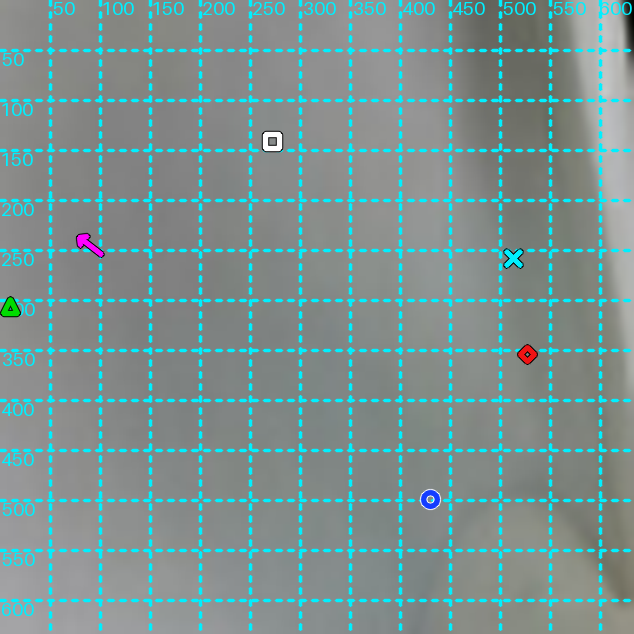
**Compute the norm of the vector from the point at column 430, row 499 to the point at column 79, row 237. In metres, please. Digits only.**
0.056

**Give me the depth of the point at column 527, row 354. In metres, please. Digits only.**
0.165

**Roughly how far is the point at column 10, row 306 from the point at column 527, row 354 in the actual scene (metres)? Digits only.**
0.076

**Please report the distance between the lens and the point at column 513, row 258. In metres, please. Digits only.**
0.163

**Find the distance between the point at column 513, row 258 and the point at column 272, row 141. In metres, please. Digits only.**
0.037

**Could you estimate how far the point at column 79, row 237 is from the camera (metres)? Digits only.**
0.162

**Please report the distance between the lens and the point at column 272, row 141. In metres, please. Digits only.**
0.160

